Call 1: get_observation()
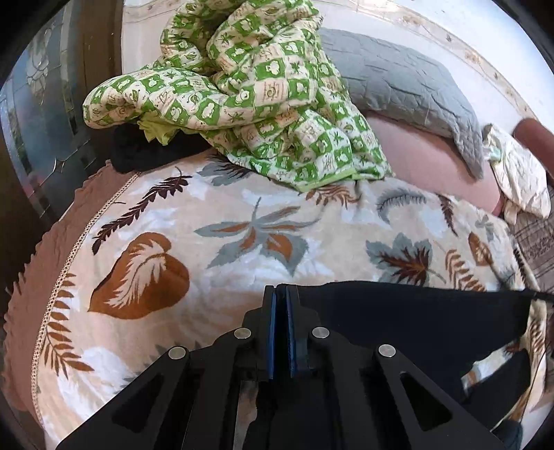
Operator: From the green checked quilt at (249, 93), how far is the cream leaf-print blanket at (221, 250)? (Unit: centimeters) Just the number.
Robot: 20.7
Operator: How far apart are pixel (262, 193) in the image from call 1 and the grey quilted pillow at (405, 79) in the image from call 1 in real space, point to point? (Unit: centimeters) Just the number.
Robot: 42.0
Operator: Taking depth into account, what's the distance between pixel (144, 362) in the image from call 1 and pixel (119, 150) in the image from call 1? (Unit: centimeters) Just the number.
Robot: 37.6
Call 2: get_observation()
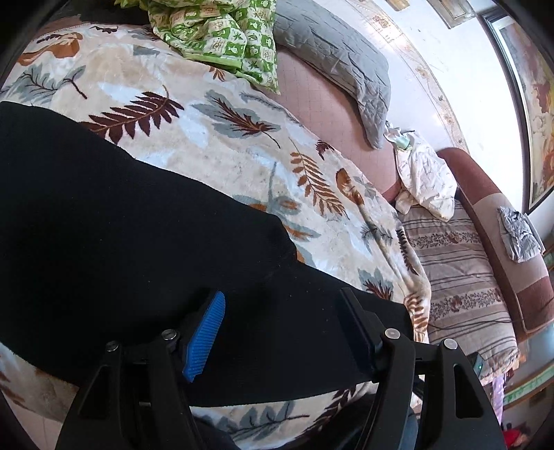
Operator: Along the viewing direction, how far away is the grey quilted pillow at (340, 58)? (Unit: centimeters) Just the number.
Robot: 40.6
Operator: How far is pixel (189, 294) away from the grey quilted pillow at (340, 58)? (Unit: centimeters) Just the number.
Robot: 62.5
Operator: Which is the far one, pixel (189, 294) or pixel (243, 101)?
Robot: pixel (243, 101)
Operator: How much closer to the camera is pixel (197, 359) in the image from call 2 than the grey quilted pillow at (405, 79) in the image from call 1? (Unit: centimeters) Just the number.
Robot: 25.0
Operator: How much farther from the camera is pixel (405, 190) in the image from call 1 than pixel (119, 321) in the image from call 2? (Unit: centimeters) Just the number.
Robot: 36.1
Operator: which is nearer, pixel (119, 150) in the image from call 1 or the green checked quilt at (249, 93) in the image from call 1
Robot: green checked quilt at (249, 93) in the image from call 1
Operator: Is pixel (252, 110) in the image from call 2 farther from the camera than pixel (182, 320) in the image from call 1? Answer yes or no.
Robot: yes
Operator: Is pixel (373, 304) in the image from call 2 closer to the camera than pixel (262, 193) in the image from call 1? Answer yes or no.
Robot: yes
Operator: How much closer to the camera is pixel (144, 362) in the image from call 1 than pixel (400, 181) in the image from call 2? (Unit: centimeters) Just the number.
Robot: 58.9
